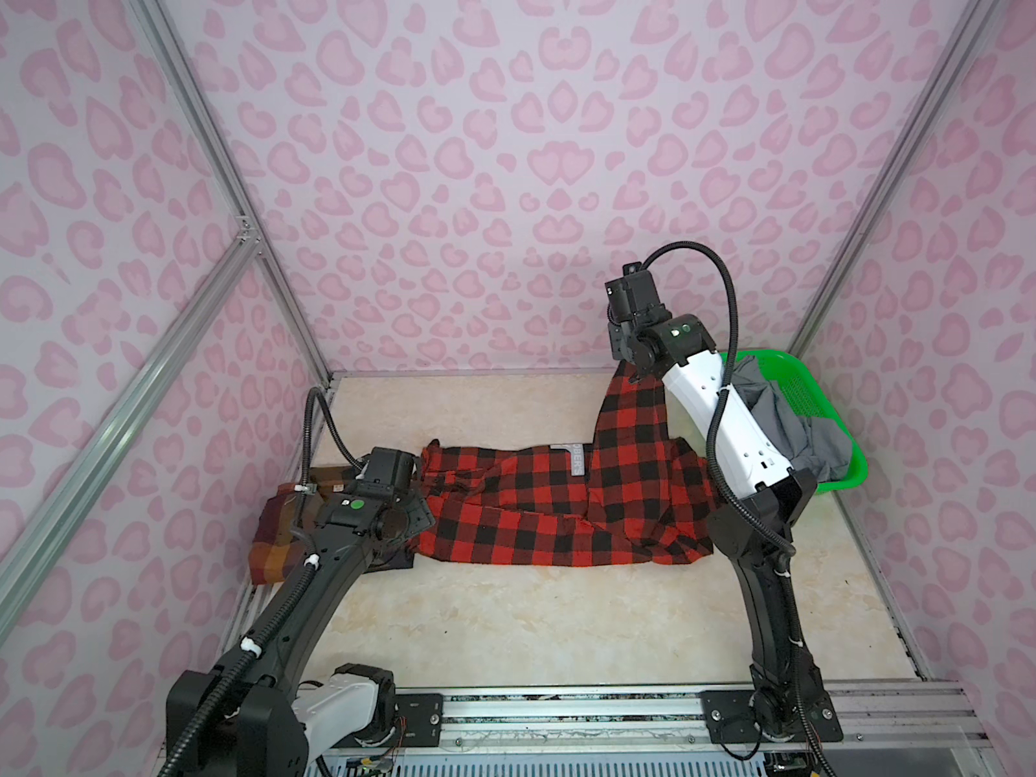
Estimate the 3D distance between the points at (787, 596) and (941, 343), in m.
0.546
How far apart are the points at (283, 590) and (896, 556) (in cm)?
103.1
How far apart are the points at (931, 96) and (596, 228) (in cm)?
56.5
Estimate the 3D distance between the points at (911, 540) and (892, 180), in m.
0.651
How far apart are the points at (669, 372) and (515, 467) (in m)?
0.484
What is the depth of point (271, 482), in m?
1.035
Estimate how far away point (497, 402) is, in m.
1.174
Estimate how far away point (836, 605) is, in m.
0.863
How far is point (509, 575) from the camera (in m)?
0.903
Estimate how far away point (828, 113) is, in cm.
82.6
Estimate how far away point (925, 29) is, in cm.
73.4
